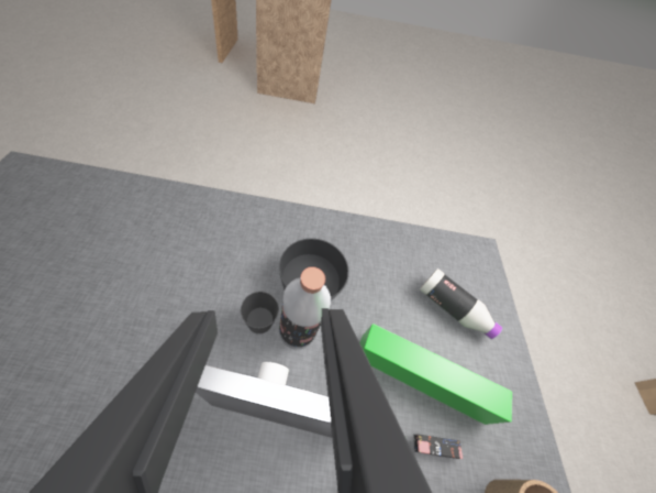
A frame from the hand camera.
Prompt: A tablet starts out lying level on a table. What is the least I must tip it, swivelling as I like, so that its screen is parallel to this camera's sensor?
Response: 35 degrees

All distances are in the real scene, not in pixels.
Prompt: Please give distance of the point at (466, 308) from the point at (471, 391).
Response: 5.7 inches

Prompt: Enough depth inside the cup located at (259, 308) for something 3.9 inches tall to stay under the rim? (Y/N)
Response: N

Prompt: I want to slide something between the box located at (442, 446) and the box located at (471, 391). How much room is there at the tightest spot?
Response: 1.7 inches

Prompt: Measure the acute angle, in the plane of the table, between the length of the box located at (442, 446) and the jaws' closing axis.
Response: 8 degrees

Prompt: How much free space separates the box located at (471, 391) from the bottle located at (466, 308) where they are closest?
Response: 3.7 inches

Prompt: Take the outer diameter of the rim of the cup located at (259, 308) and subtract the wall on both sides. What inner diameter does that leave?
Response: 2.4 inches

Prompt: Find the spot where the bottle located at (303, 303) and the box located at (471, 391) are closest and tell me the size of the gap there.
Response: 3.0 inches

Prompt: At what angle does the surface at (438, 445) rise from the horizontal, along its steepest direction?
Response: 0 degrees

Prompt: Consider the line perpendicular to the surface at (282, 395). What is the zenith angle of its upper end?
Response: 0 degrees

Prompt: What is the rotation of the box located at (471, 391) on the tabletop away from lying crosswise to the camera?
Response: 23 degrees

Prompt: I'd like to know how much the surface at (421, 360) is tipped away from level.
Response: 0 degrees

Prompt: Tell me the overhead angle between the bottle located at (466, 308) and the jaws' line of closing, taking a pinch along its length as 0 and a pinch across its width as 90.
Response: 46 degrees

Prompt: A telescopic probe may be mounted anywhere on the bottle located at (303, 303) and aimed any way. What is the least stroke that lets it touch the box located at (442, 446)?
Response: 8.1 inches

